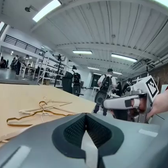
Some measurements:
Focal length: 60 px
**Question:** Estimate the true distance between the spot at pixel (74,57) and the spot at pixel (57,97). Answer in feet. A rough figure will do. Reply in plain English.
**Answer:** The actual distance between the spot at pixel (74,57) and the spot at pixel (57,97) is close to 16 ft.

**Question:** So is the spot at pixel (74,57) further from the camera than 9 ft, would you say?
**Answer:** yes

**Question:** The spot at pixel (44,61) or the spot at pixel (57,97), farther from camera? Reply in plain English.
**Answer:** Between the spot at pixel (44,61) and the spot at pixel (57,97), the object deeper in the scene is the spot at pixel (44,61).

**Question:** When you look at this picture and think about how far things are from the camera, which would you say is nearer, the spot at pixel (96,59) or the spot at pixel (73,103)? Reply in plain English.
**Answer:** Between the spot at pixel (73,103) and the spot at pixel (96,59), the nearer to the camera turns out to be the spot at pixel (73,103).

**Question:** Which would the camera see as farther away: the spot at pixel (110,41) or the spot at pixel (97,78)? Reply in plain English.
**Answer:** Between the spot at pixel (110,41) and the spot at pixel (97,78), the greater distance from the camera belongs to the spot at pixel (97,78).

